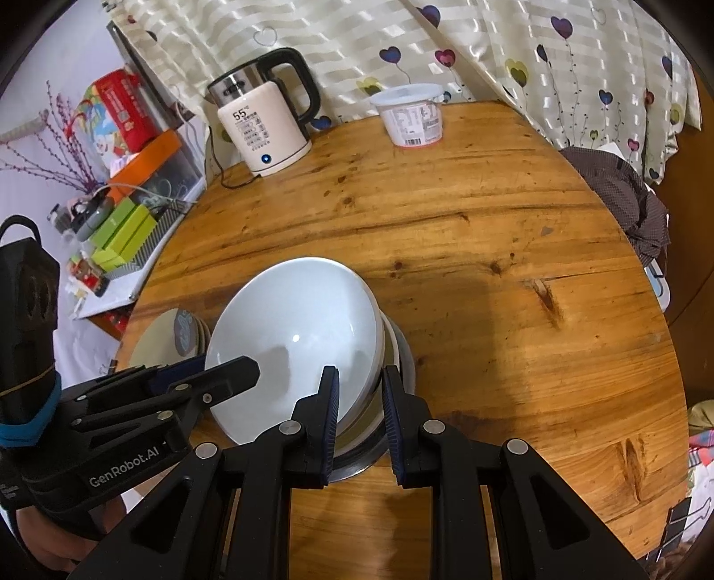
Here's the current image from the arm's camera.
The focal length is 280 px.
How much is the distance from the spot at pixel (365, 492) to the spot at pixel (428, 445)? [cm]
Approximately 11.9 cm.
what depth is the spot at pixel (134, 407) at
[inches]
Approximately 3.2 in.
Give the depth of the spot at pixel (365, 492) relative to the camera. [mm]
Approximately 153 mm.
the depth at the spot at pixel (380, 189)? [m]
Approximately 0.332 m.
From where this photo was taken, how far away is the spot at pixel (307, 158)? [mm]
Approximately 473 mm.
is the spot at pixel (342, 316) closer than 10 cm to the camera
No.
